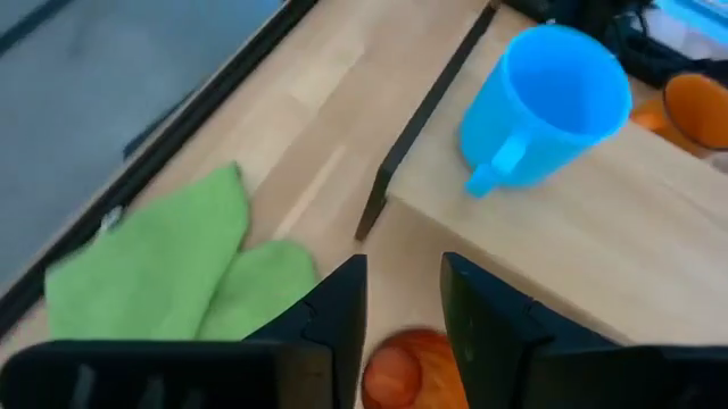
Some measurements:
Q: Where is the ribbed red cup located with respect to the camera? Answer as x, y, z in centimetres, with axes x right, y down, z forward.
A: [3.1, 16.6, 37.7]
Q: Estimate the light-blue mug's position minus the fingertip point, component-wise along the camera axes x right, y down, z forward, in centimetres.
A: [13.0, -10.2, 17.7]
